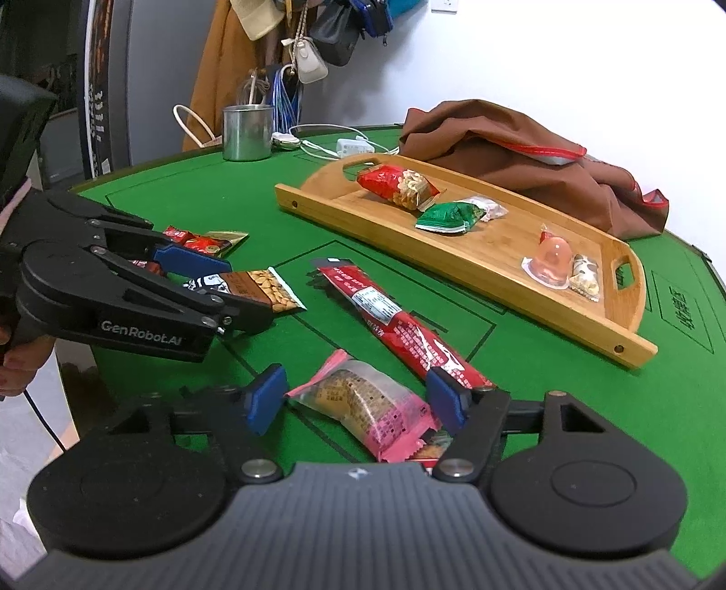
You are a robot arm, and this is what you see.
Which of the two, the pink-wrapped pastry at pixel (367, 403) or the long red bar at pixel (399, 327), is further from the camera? I'd go with the long red bar.
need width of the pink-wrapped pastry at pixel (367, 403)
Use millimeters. Probably around 31mm.
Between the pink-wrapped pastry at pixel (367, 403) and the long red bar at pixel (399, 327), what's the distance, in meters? Somewhere around 0.067m.
